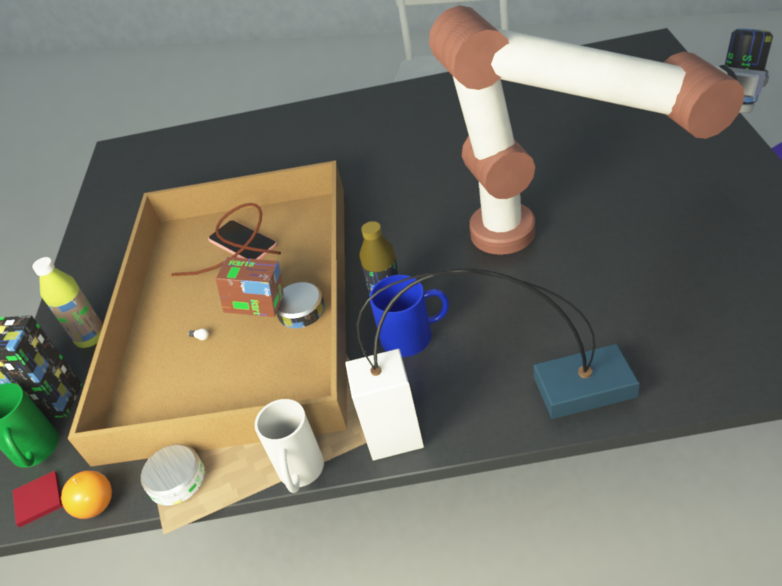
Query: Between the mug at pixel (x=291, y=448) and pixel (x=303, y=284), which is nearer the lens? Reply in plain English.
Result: Of the two, pixel (x=303, y=284) and the mug at pixel (x=291, y=448), the one nearest the camera is the mug at pixel (x=291, y=448).
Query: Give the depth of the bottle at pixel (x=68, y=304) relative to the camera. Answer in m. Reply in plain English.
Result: The z-distance from the camera to the bottle at pixel (x=68, y=304) is 1.24 m.
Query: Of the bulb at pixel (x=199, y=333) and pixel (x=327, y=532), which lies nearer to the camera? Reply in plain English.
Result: Between the bulb at pixel (x=199, y=333) and pixel (x=327, y=532), the lens is nearest to the bulb at pixel (x=199, y=333).
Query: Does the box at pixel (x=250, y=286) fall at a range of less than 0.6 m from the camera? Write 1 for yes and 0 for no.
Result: 0
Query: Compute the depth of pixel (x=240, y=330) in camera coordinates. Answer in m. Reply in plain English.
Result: The estimated depth of pixel (x=240, y=330) from the camera is 1.28 m.
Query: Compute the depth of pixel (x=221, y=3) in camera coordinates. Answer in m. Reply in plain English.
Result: The camera's distance to pixel (x=221, y=3) comes out to 4.22 m.
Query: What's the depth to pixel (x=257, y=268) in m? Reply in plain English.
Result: The camera sees pixel (x=257, y=268) at a depth of 1.21 m.
